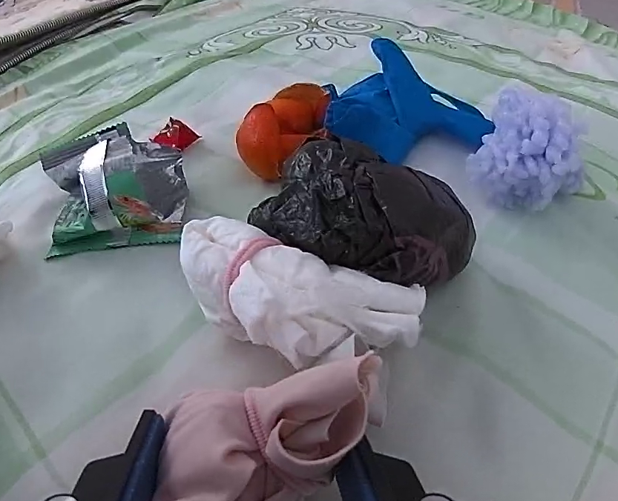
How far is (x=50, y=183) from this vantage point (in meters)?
0.259

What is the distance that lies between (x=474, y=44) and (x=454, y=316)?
1.277 ft

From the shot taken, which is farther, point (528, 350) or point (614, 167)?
point (614, 167)

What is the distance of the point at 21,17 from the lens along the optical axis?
0.778 m

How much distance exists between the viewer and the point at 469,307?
170 mm

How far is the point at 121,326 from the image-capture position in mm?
170

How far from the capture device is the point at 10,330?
169 mm

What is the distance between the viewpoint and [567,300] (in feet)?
0.565

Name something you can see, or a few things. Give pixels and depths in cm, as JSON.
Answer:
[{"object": "green snack wrapper", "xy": [122, 201], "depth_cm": 19.3}, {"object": "blue glove", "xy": [396, 105], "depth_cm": 24.4}, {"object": "purple pompom", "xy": [530, 157], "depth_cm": 19.6}, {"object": "black bag", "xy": [366, 216], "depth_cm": 14.3}, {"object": "red sweet wrapper", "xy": [177, 135], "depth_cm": 26.7}]

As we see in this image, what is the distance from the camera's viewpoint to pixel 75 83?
404mm

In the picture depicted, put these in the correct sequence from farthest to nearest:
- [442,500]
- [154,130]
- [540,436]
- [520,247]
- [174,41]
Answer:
[174,41]
[154,130]
[520,247]
[540,436]
[442,500]

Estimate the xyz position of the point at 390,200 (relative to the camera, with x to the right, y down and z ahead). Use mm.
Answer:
(26, -16, 144)

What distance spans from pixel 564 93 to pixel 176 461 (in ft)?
1.329

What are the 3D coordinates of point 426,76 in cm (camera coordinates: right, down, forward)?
(10.1, -14.7, 35.6)

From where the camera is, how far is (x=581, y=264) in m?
0.189

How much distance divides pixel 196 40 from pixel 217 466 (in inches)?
19.31

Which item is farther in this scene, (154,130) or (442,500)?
(154,130)

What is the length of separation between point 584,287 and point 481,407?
8.5 centimetres
